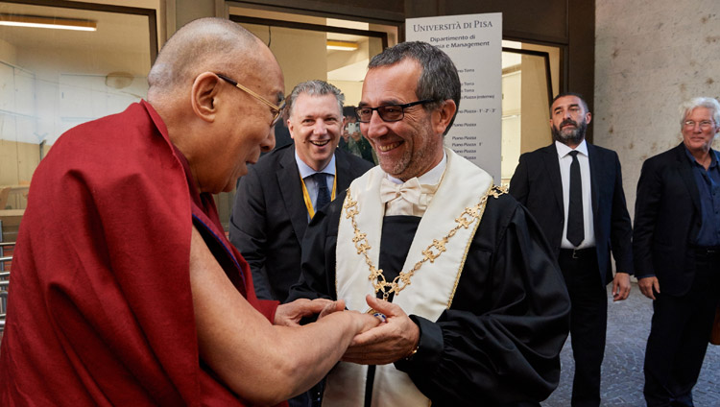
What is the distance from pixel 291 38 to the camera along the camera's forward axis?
6.11 meters

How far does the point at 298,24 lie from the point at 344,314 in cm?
520

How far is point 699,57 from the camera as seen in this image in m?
7.49

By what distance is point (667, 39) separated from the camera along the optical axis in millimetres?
7848

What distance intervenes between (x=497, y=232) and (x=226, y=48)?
1.02 m

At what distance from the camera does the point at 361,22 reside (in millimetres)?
6523

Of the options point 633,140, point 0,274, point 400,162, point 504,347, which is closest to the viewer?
point 504,347

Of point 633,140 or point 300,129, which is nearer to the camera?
point 300,129

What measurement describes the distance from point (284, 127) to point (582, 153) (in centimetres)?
268

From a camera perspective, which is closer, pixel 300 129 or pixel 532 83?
pixel 300 129

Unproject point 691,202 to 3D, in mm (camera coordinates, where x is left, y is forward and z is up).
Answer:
(-2400, 4172, 10)

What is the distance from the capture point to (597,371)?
13.3 ft

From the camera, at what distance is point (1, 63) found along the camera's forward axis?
490 cm

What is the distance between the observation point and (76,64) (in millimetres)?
5191

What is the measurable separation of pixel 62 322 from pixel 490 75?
405 cm

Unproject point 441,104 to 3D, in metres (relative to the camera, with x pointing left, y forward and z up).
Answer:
(-0.27, 1.95, 0.34)

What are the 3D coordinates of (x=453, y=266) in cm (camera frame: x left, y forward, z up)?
(-30, 183, -20)

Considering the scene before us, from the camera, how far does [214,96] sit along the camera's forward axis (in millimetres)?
1305

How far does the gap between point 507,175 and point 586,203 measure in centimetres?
426

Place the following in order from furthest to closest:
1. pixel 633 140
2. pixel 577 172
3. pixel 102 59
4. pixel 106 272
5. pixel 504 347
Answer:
pixel 633 140, pixel 102 59, pixel 577 172, pixel 504 347, pixel 106 272

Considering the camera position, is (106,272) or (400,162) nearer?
(106,272)

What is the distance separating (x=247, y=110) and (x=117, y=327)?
0.56 metres

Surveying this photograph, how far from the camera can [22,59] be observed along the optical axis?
4.99 m
